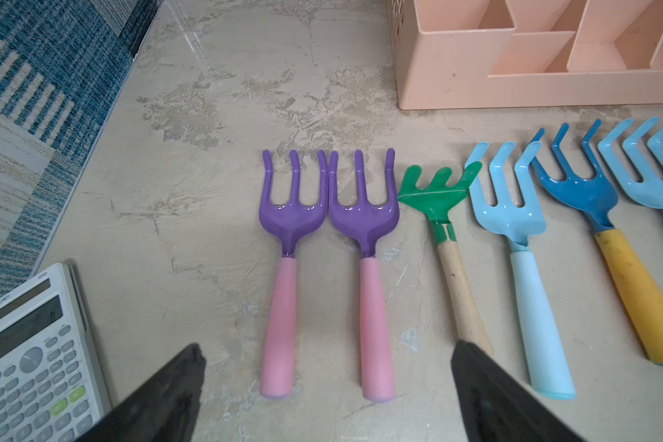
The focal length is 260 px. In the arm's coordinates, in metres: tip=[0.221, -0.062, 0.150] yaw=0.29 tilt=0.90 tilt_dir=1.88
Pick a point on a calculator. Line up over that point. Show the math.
Calculator: pixel (48, 400)
Going straight down, the gripper lands at: (337, 345)
Offset right in the picture ≈ -0.232 m
Offset up in the picture ≈ -0.037 m
Picture right, in the arm's axes = (cos(yaw), sin(yaw)) = (cos(0.29), sin(0.29)) = (0.958, 0.286)
Picture up, in the arm's axes = (-sin(yaw), cos(yaw)) = (-0.286, 0.958)
Move = offset right · picture right + offset up · picture up = -0.232 · (0.958, 0.286) + (-0.037) · (-0.286, 0.958) = (-0.212, -0.102) m
Goal = tip + move = (0.221, -0.062) + (-0.212, -0.102) = (0.009, -0.164) m
Length of the move = √((-0.212)² + (-0.102)²) = 0.235 m
Lined up to begin with (within 0.02 m)? 0.235 ≥ 0.02, so no
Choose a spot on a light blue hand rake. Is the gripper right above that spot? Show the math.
Light blue hand rake: pixel (511, 221)
Going straight down, the gripper lands at: (337, 345)
Offset right in the picture ≈ 0.173 m
Offset up in the picture ≈ 0.103 m
Picture right, in the arm's axes = (cos(yaw), sin(yaw)) = (cos(0.29), sin(0.29)) = (0.958, 0.286)
Picture up, in the arm's axes = (-sin(yaw), cos(yaw)) = (-0.286, 0.958)
Move = offset right · picture right + offset up · picture up = 0.173 · (0.958, 0.286) + 0.103 · (-0.286, 0.958) = (0.136, 0.148) m
Goal = tip + move = (0.221, -0.062) + (0.136, 0.148) = (0.357, 0.086) m
Length of the move = √(0.136² + 0.148²) = 0.201 m
Lined up (within 0.02 m)? 0.201 ≥ 0.02, so no
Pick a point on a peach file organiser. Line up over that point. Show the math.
Peach file organiser: pixel (489, 48)
Going straight down, the gripper lands at: (337, 345)
Offset right in the picture ≈ 0.144 m
Offset up in the picture ≈ 0.234 m
Picture right, in the arm's axes = (cos(yaw), sin(yaw)) = (cos(0.29), sin(0.29)) = (0.958, 0.286)
Picture up, in the arm's axes = (-sin(yaw), cos(yaw)) = (-0.286, 0.958)
Move = offset right · picture right + offset up · picture up = 0.144 · (0.958, 0.286) + 0.234 · (-0.286, 0.958) = (0.071, 0.265) m
Goal = tip + move = (0.221, -0.062) + (0.071, 0.265) = (0.292, 0.203) m
Length of the move = √(0.071² + 0.265²) = 0.274 m
Lined up to begin with (within 0.02 m)? 0.274 ≥ 0.02, so no
